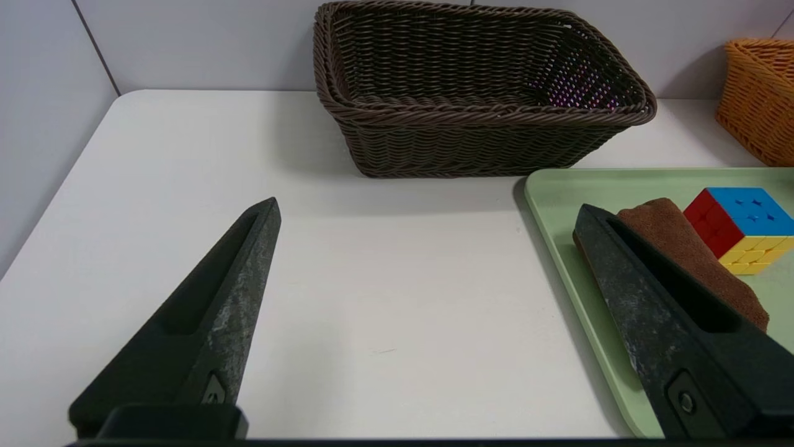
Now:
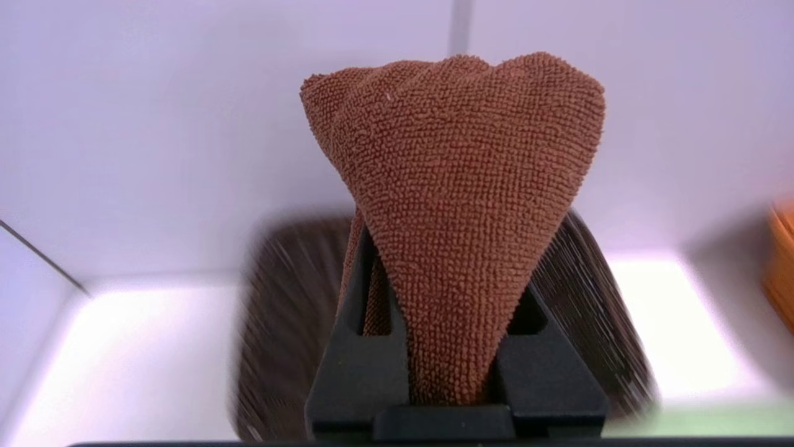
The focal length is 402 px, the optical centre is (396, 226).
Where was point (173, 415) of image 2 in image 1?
[224, 167]
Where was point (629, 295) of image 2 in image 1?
hidden
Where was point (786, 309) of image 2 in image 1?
[730, 121]
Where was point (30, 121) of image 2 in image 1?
out of view
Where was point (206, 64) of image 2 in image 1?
out of view
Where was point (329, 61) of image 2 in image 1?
out of view
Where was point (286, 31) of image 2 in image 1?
out of view
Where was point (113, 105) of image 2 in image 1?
out of view
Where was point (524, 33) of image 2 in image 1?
out of view
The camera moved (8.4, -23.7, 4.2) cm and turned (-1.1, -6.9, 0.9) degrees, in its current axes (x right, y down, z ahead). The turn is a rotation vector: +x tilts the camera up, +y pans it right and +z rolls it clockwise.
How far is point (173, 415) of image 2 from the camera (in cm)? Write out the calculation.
Same point in image 1: (224, 167)
Lens distortion: small
With the camera's turn undone = (224, 167) rotated by (1.1, 6.9, -0.9) degrees = (277, 164)
Shift in y = 164 - 415 = -251 px
Pixels from centre = 164 - 226 = -62 px
Depth = (focal length × move down - pixels from centre × move ahead) / shift = (402 × (-23.7) - (-62) × 4.2) / (-251) = (-9527.4 - (-260.4)) / (-251) = -9267 / (-251) = 36.9 cm
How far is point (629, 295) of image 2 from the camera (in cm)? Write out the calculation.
Same point in image 1: hidden, so can't triangulate
Depth by eye ≈ 43.7 cm
